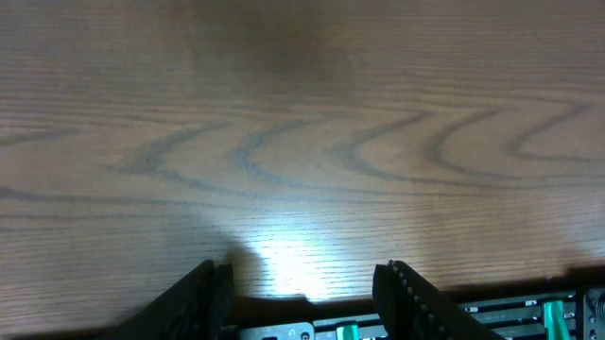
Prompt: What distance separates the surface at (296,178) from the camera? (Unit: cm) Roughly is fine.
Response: 32 cm

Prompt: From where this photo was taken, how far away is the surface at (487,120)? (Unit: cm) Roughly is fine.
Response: 34 cm

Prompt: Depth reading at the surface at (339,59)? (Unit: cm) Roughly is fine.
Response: 32 cm

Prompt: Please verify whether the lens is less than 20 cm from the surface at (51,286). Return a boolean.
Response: false

